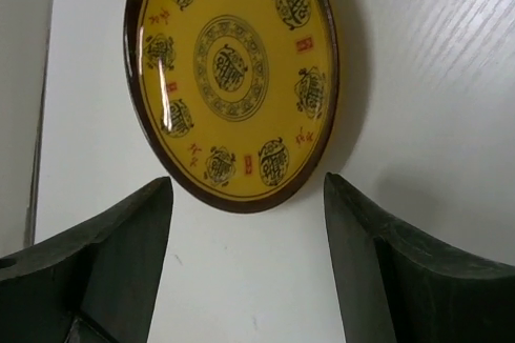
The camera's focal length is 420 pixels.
What's the sideways correction so the jaws line up with the yellow patterned plate at column 231, row 41 in centimeters? Format: JSON Use signs: + is left. -> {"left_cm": 1.0}
